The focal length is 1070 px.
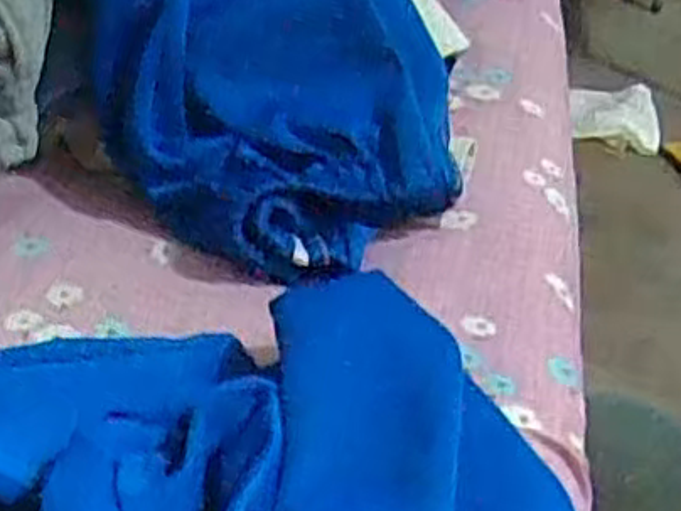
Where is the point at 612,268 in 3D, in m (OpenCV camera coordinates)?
(0.372, 0.017, 1.507)

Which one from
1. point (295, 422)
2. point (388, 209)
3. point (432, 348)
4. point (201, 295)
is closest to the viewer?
point (295, 422)

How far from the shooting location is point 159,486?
429 millimetres

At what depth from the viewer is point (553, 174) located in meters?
0.771

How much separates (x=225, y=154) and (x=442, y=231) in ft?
0.483

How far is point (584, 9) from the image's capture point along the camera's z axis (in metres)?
2.172

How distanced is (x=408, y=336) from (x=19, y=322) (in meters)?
0.211

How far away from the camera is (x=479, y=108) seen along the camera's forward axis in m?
0.818

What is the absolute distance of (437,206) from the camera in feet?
2.242

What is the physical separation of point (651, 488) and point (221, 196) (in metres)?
0.286

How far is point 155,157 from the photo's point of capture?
64.2 cm

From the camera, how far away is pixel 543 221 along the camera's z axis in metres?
0.724

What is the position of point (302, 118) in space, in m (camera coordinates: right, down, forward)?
(-0.023, -0.084, 0.653)

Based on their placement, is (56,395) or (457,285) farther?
(457,285)

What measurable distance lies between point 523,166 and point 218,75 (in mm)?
249

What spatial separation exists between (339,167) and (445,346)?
16.8cm

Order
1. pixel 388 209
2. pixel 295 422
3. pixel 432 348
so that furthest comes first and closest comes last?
pixel 388 209 > pixel 432 348 > pixel 295 422

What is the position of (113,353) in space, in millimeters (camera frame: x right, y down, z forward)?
(-109, 47, 512)

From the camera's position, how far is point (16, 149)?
597mm

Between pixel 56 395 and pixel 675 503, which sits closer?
pixel 56 395

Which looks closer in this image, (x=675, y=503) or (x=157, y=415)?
(x=157, y=415)

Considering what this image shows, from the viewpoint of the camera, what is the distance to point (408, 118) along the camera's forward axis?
2.202 feet

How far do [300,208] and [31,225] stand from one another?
163mm
